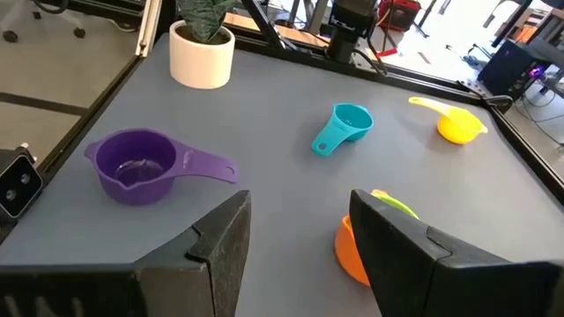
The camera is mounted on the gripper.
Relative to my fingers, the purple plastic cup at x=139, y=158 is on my left.
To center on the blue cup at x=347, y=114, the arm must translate right.
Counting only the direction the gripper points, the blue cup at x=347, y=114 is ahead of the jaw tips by 0.37 m.
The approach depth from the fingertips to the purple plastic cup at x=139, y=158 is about 0.21 m.
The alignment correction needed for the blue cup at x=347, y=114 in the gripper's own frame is 0.10 m to the right and 0.04 m down.
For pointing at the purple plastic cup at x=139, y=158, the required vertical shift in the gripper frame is down.
